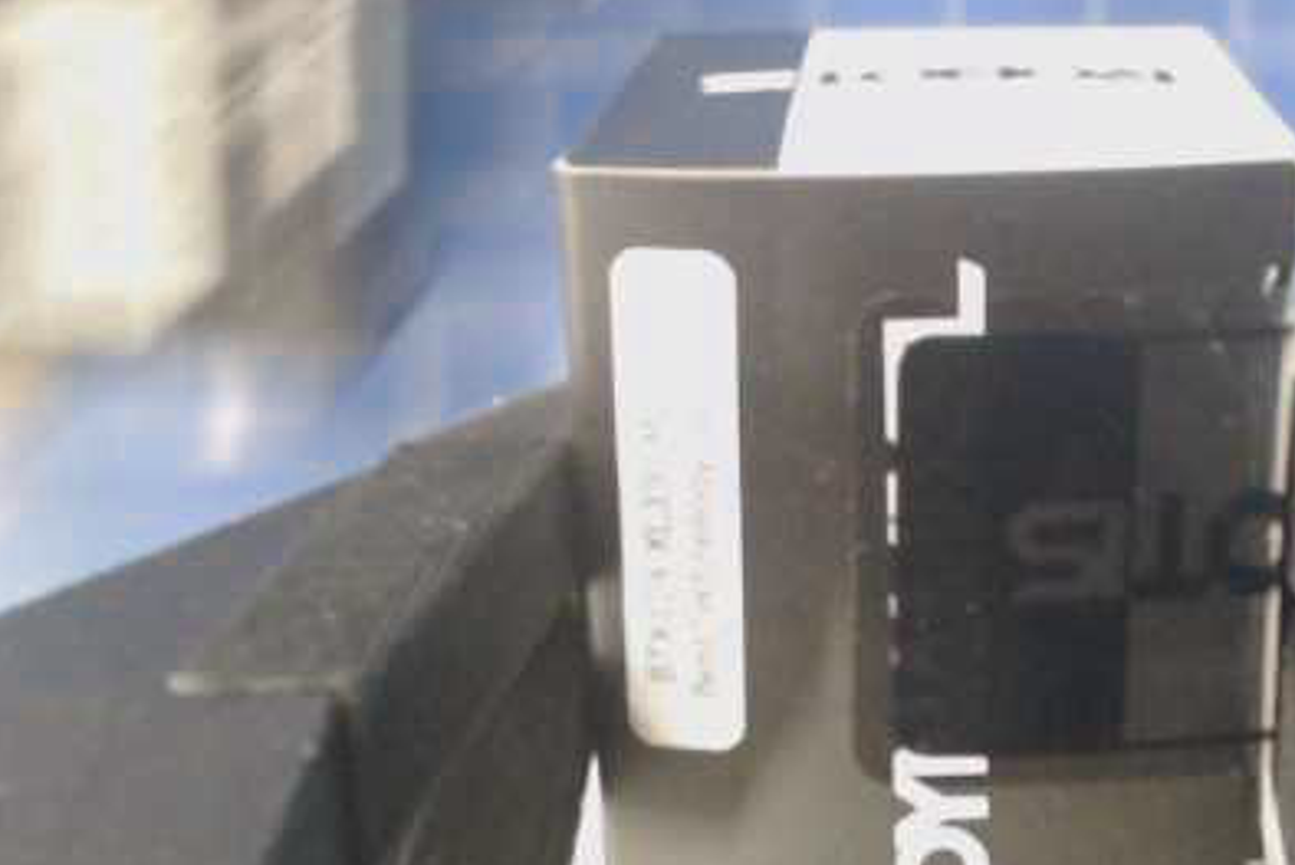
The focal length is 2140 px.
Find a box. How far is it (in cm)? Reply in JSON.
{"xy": [931, 297], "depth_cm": 12.6}
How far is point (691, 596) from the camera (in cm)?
13.4
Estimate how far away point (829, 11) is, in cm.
36.2
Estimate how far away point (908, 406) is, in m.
0.128
